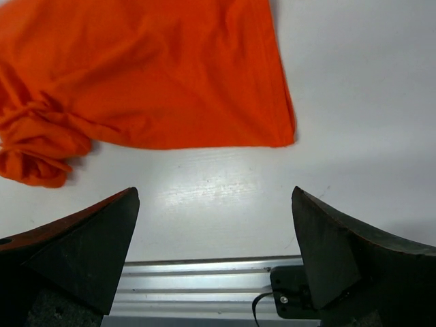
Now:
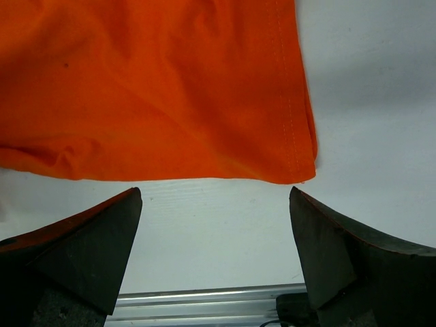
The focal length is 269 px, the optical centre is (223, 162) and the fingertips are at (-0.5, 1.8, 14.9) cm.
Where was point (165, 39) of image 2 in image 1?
[199, 49]
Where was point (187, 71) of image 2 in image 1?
[211, 70]
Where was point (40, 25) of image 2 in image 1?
[134, 42]
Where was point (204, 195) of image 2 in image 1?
[216, 163]
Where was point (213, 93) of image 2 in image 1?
[226, 83]
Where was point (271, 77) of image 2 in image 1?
[261, 72]
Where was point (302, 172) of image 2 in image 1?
[284, 139]
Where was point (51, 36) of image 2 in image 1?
[138, 49]
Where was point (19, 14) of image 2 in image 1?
[125, 38]
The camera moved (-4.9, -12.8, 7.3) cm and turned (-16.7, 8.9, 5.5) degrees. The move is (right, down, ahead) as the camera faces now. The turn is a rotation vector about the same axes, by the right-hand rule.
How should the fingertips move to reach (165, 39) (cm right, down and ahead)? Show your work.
In image 1: (199, 49)
Lens distortion: small
With the camera's turn undone = (199, 49) rotated by (16.7, -8.9, -5.5) degrees = (129, -60)
Parallax in y = -60 − 39 = -99 px
Pixels from centre = -60 − 162 = -222 px
Depth = (focal length × move down − pixels from centre × move ahead) ÷ parallax = (269 × (-12.8) − (-222) × 7.3) ÷ (-99) = (-3443.2 − (-1620.6)) ÷ (-99) = -1822.6 ÷ (-99) = 18.4 cm
Right of the camera = (x − centre x) × depth ÷ focal length = (165 − 223) × 18.4 ÷ 269 = -4.0 cm
Down from the camera = (y − centre y) × depth ÷ focal length = (39 − 162) × 18.4 ÷ 269 = -8.4 cm
Offset = (right, down, depth) − fingertips = (-4.0, -8.4, 18.4) − (-0.5, 1.8, 14.9) = (-3.5, -10.2, 3.5) cm
Would the fingertips close on that exact spot? no
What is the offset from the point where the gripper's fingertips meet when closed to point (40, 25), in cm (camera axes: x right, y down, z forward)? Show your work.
In image 1: (134, 42)
Lens distortion: small
With the camera's turn undone = (134, 42) rotated by (16.7, -8.9, -5.5) degrees = (40, -71)
Parallax in y = -71 − 25 = -96 px
Pixels from centre = -71 − 162 = -233 px
Depth = (focal length × move down − pixels from centre × move ahead) ÷ parallax = (269 × (-12.8) − (-233) × 7.3) ÷ (-96) = (-3443.2 − (-1700.9)) ÷ (-96) = -1742.3 ÷ (-96) = 18.1 cm
Right of the camera ≈ -12.5 cm
Down from the camera ≈ -9.3 cm
Offset = (right, down, depth) − fingertips = (-12.5, -9.3, 18.1) − (-0.5, 1.8, 14.9) = (-12.0, -11.1, 3.2) cm
Would the fingertips close on that exact spot? no
